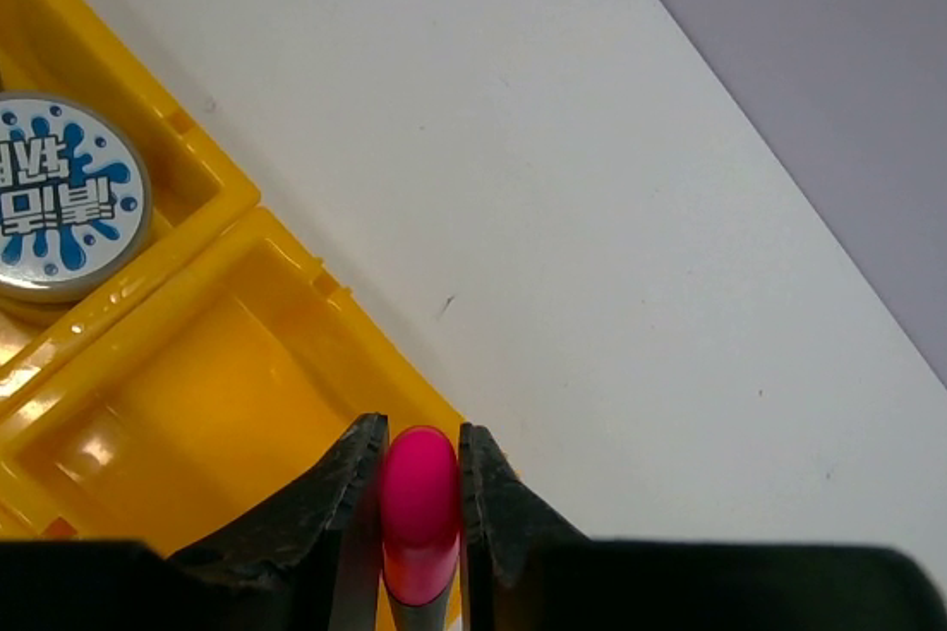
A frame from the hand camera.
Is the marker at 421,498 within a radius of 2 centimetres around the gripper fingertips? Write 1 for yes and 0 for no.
0

